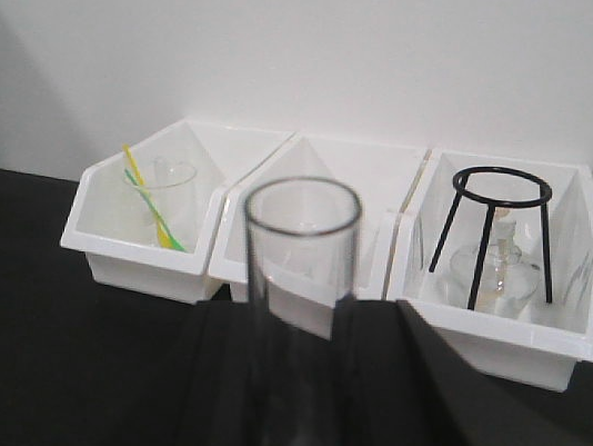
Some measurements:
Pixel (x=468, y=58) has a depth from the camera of 553 mm.
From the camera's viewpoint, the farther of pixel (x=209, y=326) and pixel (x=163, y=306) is pixel (x=163, y=306).
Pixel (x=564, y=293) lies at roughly 506 mm from the camera.
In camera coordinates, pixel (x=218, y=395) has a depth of 85 mm.
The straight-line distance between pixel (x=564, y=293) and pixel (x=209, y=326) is 481 mm.
